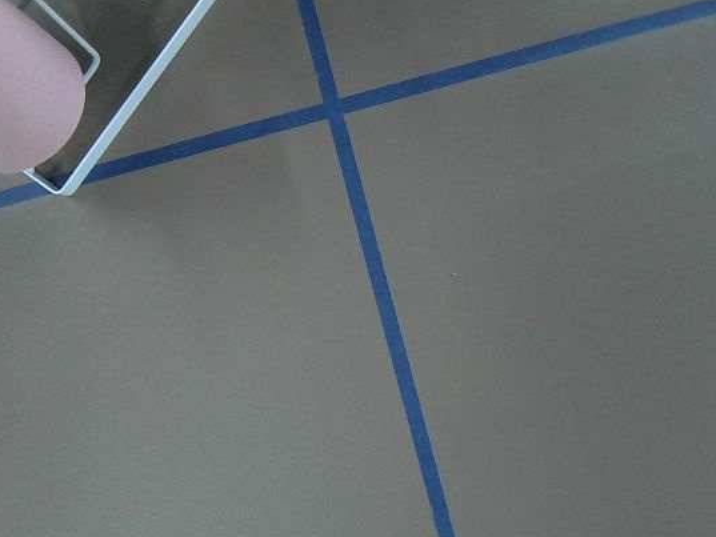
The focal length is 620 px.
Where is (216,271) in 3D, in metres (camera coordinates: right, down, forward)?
(-0.086, 0.002, 0.377)

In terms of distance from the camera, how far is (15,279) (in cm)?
37.8

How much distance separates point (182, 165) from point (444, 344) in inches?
7.57

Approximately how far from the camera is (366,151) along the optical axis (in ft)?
1.227

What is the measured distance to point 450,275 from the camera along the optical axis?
0.375m

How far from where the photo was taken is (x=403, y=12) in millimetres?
372

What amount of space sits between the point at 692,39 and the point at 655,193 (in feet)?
0.308

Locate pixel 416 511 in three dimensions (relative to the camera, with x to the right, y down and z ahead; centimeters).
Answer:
(3.6, 14.9, 37.8)

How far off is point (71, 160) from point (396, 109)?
19.8cm

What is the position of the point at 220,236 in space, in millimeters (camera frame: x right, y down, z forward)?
(-83, -19, 376)

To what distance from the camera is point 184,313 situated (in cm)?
37.7

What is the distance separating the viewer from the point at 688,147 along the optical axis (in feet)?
1.218

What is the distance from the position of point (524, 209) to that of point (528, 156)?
0.032m

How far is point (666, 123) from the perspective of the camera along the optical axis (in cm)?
37.1

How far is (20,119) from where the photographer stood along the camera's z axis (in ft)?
0.955

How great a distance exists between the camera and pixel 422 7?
1.219 ft

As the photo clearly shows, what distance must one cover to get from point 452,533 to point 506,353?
11.5cm

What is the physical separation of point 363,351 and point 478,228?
0.333 feet
